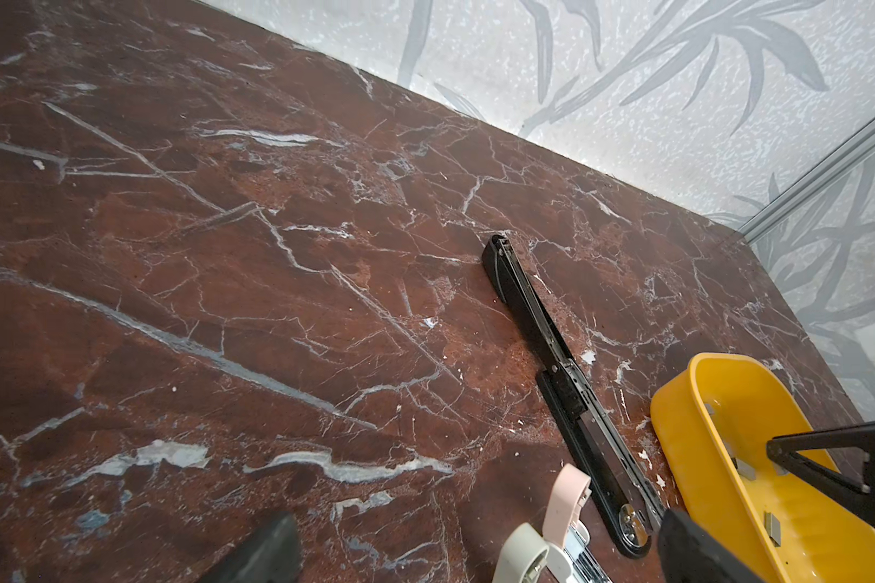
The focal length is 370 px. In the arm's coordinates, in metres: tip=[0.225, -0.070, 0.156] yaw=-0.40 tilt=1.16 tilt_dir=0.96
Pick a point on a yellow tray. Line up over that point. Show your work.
Yellow tray: at (831, 569)
Spot straight below the gripper: (359, 580)
Offset right in the image ≈ 0.430 m
Offset up in the image ≈ 0.012 m
Image right, in the arm's axes = (cos(yaw), sin(yaw)) = (cos(-0.40), sin(-0.40)) = (0.921, -0.389)
Image up, in the arm's axes = (-sin(yaw), cos(yaw)) = (0.389, 0.921)
Move = offset right * image right + offset up * image up = 0.430 * (0.921, -0.389) + 0.012 * (0.389, 0.921) = (0.401, -0.156) m
Target = tip + move = (0.225, -0.070) + (0.401, -0.156) = (0.626, -0.226) m
Distance to move = sqrt(0.401^2 + (-0.156)^2) = 0.430 m
Lined up to begin with (within 0.02 m)? 0.430 >= 0.02, so no
